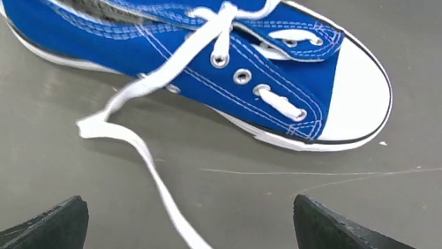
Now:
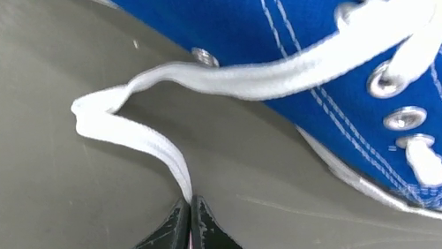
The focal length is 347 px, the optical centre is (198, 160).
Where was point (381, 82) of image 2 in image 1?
[217, 60]
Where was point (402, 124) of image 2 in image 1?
[243, 80]
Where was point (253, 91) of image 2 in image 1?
[162, 80]
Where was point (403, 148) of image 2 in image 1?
[259, 96]
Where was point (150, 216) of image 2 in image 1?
[147, 192]
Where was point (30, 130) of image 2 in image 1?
[66, 149]
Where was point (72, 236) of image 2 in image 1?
[100, 213]
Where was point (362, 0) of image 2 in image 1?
[194, 30]
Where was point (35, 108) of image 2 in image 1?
[67, 136]
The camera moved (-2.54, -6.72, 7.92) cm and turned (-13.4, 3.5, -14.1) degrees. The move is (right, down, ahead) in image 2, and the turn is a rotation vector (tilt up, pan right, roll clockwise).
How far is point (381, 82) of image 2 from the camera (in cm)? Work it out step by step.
Match in image 1: (217, 60)
Lens distortion: small
Corrected for the turn = (217, 60) rotated by (13.4, -3.5, 14.1) degrees = (233, -29)
Disparity in x = 233 - 381 = -148 px
Pixels from centre = 233 - 198 = 35 px
Depth = (focal length * move right - pixels from centre * move ahead) / disparity = (347 * (-2.54) - 35 * 7.92) / (-148) = (-881.38 - 277.2) / (-148) = -1158.58 / (-148) = 7.8 cm
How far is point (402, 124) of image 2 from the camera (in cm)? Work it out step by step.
Match in image 1: (243, 80)
Lens distortion: small
Corrected for the turn = (243, 80) rotated by (13.4, -3.5, 14.1) degrees = (254, 2)
Disparity in x = 254 - 402 = -148 px
Pixels from centre = 254 - 198 = 56 px
Depth = (focal length * move right - pixels from centre * move ahead) / disparity = (347 * (-2.54) - 56 * 7.92) / (-148) = (-881.38 - 443.52) / (-148) = -1324.9 / (-148) = 9.0 cm
